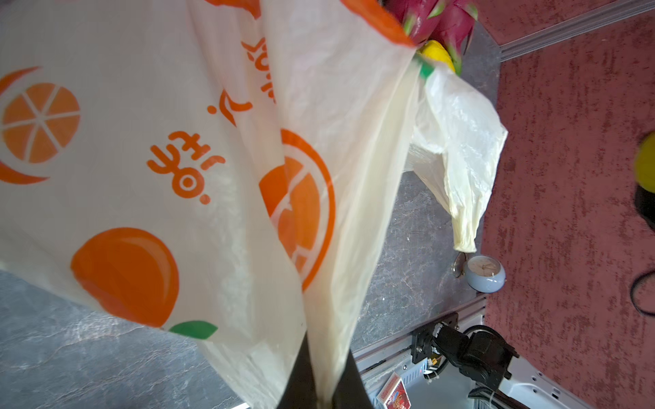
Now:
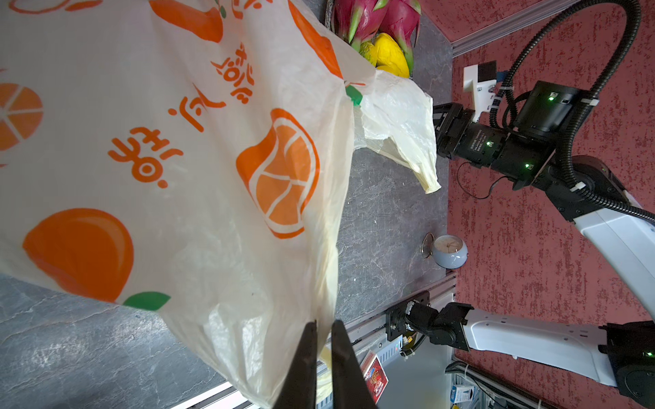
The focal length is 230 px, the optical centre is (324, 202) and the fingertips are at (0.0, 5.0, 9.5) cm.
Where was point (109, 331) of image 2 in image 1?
[148, 345]
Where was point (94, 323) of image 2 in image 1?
[135, 337]
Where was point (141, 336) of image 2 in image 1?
[177, 351]
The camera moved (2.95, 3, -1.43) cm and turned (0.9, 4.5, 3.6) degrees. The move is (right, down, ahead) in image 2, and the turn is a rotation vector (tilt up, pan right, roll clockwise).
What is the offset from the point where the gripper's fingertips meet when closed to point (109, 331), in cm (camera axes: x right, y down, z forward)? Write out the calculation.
In image 1: (148, 345)
Lens distortion: small
With the camera's turn undone = (148, 345) rotated by (-0.9, -4.5, -3.6) degrees = (126, 372)
Disparity in y = 372 - 331 = 41 px
Pixels from centre = 372 - 202 = 170 px
Depth = (focal length · move down - pixels from centre · move ahead) / disparity = (230 · 3 - 170 · (-1.43)) / 41 = (690 - (-243.1)) / 41 = 933.1 / 41 = 22.8 cm
Right of the camera ≈ -21.5 cm
Down from the camera ≈ 12.0 cm
Offset = (right, down, depth) - fingertips = (-21.5, 12.0, 22.8) - (0.0, 5.0, 9.5) = (-21.5, 7.0, 13.3) cm
Would the fingertips close on that exact spot? no
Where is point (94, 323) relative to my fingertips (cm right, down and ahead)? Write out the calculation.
In image 1: (135, 337)
Lens distortion: small
With the camera's turn undone = (135, 337) rotated by (-0.9, -4.5, -3.6) degrees = (110, 365)
Disparity in y = 365 - 323 = 42 px
Pixels from centre = 365 - 202 = 163 px
Depth = (focal length · move down - pixels from centre · move ahead) / disparity = (230 · 3 - 163 · (-1.43)) / 42 = (690 - (-233.09)) / 42 = 923.09 / 42 = 22.0 cm
Right of the camera ≈ -22.2 cm
Down from the camera ≈ 10.9 cm
Offset = (right, down, depth) - fingertips = (-22.2, 10.9, 22.0) - (0.0, 5.0, 9.5) = (-22.2, 5.9, 12.5) cm
Would the fingertips close on that exact spot? no
